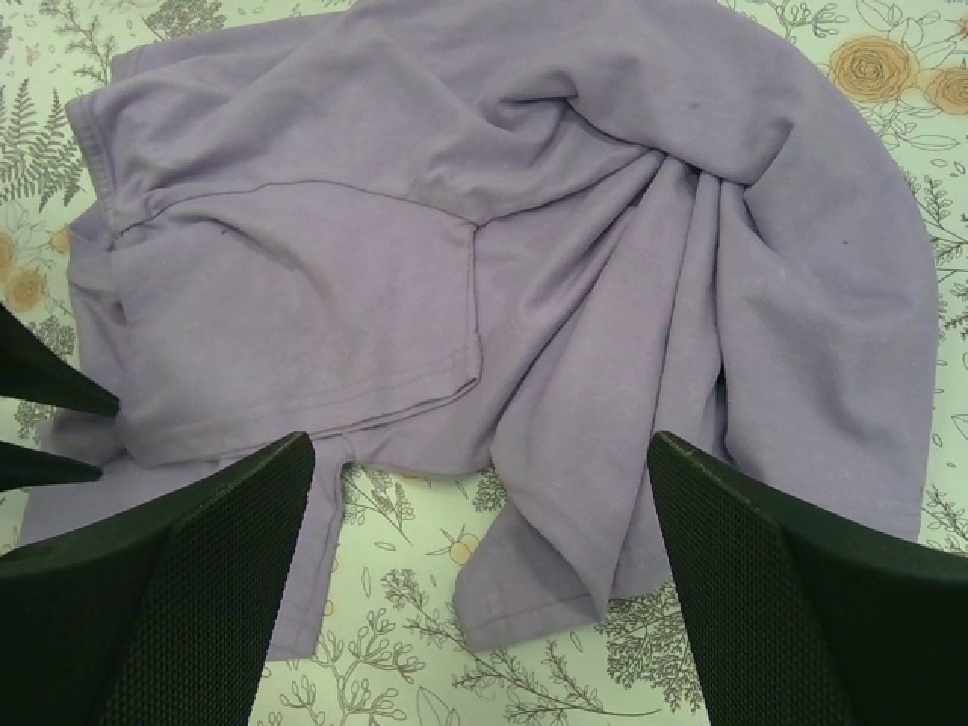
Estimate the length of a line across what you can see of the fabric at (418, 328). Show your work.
Physical size ≈ 43.6 cm
Edges: (79, 328), (935, 328)
Size in the image = 935 - 79 = 856 px
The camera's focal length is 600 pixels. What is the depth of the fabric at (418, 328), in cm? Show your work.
Depth = focal length × physical size / size in the image = 600 × 43.6 / 856 = 30.6 cm
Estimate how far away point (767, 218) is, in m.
0.256
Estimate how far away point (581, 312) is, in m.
0.272
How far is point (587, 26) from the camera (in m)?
0.321
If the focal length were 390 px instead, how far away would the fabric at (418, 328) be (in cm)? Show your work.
Depth = focal length × physical size / size in the image = 390 × 43.6 / 856 = 19.9 cm
